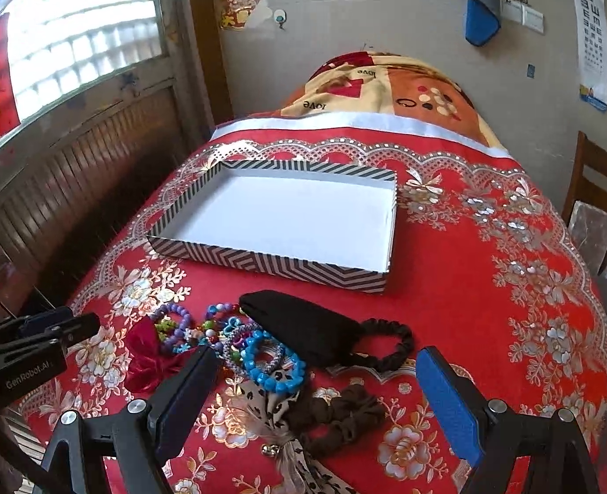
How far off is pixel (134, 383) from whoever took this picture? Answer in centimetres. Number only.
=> 20.3
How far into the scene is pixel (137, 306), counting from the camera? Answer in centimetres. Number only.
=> 30.0
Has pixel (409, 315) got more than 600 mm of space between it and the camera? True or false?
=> false
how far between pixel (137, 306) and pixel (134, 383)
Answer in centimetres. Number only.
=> 12.2
